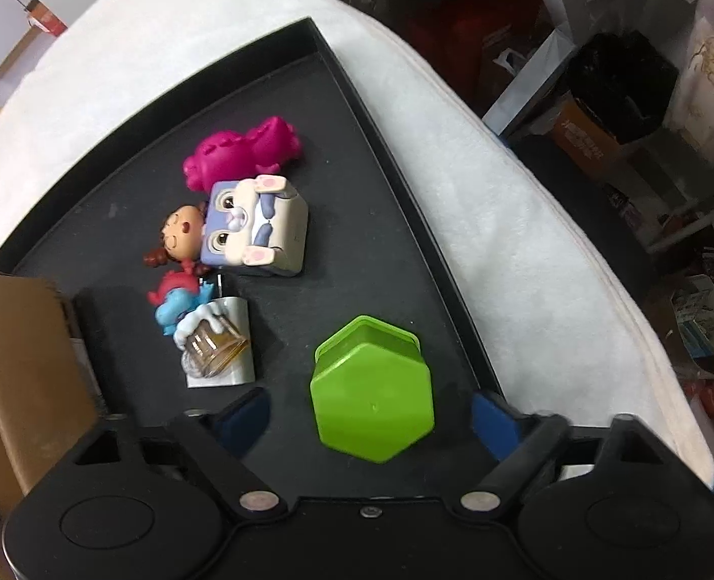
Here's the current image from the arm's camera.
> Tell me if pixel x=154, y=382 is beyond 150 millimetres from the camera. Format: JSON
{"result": true}
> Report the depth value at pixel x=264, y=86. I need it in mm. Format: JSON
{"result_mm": 212}
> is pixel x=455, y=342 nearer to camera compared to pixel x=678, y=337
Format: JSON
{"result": true}
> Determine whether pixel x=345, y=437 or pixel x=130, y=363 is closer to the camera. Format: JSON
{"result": "pixel x=345, y=437"}
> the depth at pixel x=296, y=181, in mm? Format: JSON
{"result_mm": 199}
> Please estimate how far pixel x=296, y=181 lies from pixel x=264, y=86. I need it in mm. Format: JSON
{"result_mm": 77}
